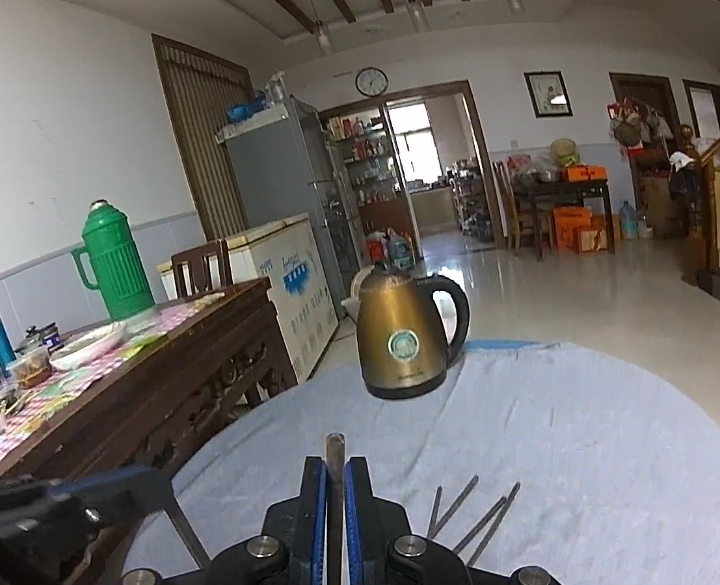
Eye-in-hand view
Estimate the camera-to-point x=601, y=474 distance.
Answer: 0.38 m
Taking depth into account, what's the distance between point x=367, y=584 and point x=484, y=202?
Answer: 5.08 m
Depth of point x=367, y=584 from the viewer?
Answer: 0.07 m
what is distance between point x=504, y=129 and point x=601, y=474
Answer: 4.48 m
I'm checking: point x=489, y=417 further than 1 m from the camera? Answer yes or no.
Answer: no
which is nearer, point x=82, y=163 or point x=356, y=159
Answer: point x=82, y=163
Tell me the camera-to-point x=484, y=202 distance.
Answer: 4.76 m
